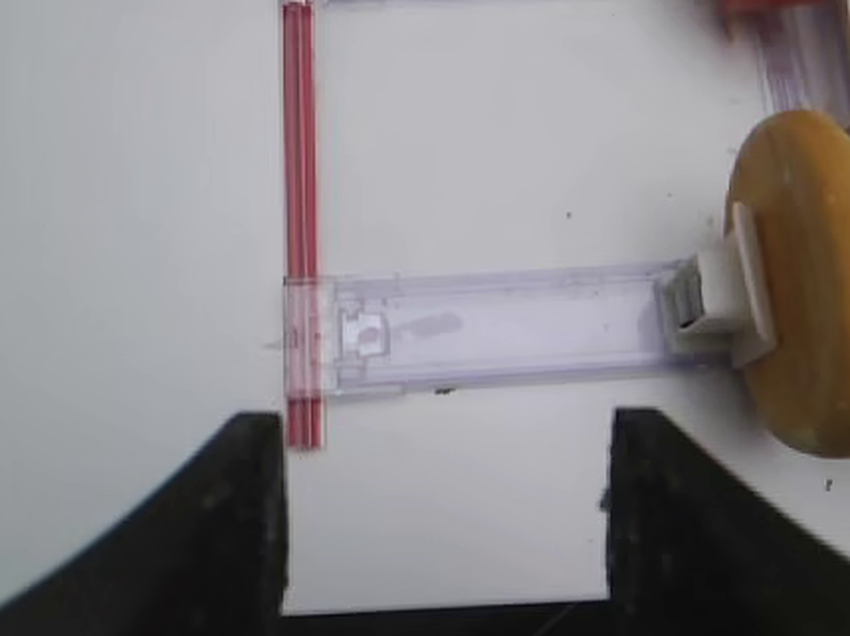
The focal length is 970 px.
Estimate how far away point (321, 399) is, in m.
0.30
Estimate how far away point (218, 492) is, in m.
0.09
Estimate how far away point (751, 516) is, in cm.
9.0
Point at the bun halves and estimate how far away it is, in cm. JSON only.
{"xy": [817, 282], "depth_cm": 23.1}
